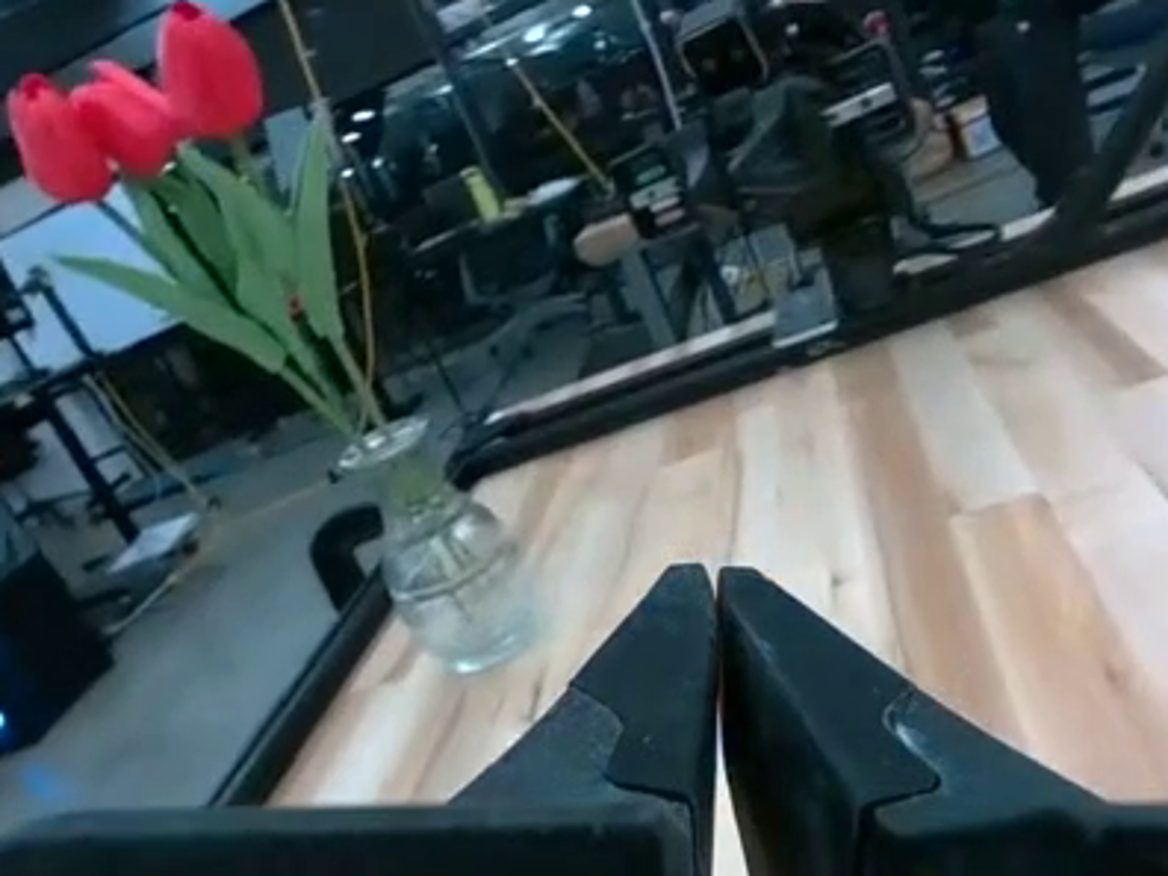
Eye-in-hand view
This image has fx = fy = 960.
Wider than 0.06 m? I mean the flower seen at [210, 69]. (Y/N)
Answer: N
